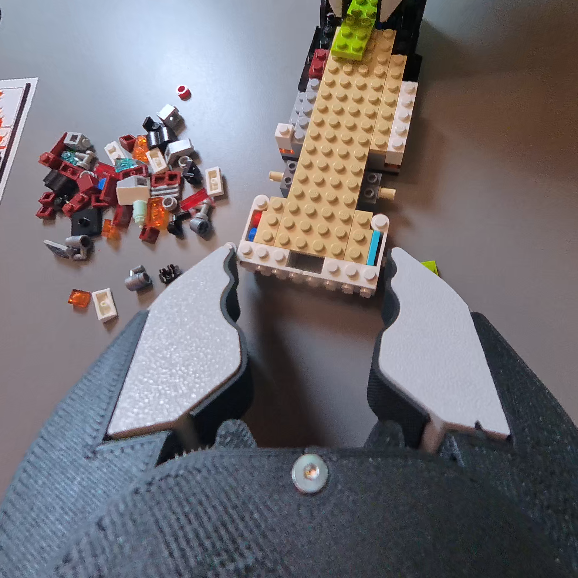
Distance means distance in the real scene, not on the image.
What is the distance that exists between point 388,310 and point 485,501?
60 millimetres

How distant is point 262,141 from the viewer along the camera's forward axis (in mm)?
170

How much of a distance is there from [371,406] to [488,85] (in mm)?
181

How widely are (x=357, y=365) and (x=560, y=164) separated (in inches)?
5.51

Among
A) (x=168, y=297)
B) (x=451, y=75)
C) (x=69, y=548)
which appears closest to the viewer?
(x=69, y=548)

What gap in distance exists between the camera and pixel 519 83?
0.145 m

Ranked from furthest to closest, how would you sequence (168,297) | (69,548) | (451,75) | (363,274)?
(451,75), (363,274), (168,297), (69,548)

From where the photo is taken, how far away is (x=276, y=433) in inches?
5.42

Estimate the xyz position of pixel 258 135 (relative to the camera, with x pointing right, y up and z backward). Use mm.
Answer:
(-18, 91, -171)

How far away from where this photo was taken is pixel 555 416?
6.1cm

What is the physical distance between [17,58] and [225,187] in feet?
0.677

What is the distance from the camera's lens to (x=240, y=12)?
7.61 inches

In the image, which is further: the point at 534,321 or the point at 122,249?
the point at 122,249

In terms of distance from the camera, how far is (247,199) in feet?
0.539

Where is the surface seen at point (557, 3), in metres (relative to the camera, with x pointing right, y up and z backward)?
(0.153, 0.163, -0.148)

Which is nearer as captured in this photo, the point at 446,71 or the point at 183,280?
the point at 183,280

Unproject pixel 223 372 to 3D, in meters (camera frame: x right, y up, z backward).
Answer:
(-0.016, -0.020, -0.074)

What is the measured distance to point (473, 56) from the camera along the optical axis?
15.3 centimetres

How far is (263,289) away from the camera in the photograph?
152 millimetres

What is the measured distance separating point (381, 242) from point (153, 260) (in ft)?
0.398

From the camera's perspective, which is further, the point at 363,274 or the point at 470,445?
the point at 363,274

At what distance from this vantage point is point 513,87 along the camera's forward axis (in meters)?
0.145

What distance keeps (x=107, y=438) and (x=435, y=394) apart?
0.224ft
